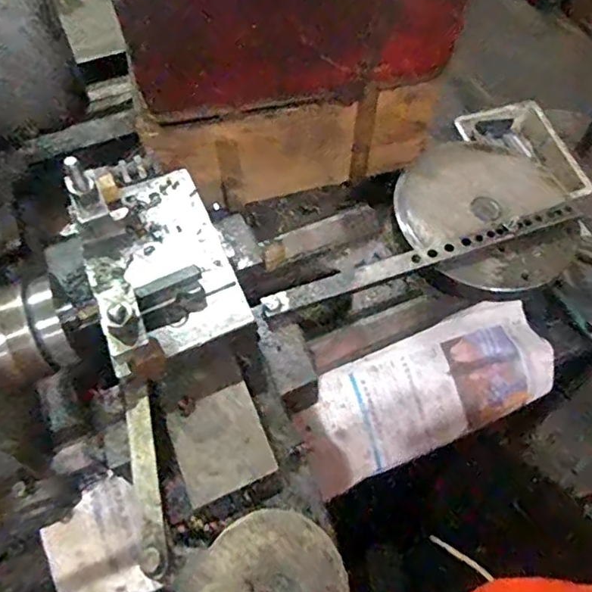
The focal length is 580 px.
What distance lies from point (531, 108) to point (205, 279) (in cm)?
57.3

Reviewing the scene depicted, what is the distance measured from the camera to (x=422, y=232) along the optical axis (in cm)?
58.0

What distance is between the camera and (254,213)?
0.766m

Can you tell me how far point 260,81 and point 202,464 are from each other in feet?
1.264

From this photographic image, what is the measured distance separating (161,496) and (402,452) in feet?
0.902

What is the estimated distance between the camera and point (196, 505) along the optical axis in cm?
44.2

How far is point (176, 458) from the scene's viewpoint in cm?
45.6

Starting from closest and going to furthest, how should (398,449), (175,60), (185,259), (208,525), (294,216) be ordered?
(208,525) → (185,259) → (175,60) → (398,449) → (294,216)

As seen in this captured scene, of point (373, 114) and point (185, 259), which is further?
point (373, 114)

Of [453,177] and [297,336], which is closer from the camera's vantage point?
[297,336]

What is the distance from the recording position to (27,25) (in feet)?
1.847

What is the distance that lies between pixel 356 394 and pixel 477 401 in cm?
13.5

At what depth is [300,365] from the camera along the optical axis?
0.512m

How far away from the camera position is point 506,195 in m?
0.593

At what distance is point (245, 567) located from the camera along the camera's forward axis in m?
0.412

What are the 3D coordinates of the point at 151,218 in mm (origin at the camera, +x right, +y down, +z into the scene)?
(-128, -70, 516)

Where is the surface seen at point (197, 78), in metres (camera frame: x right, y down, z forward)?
(-0.101, -0.225, 0.577)

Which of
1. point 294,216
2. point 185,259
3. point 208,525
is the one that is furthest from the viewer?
point 294,216

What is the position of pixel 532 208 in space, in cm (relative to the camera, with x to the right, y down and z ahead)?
(24.4, -9.1, 58.1)

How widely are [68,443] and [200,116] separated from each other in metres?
0.351

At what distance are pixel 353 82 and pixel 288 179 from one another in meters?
0.163

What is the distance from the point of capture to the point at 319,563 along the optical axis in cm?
41.1

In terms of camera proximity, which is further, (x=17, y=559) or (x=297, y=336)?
(x=17, y=559)
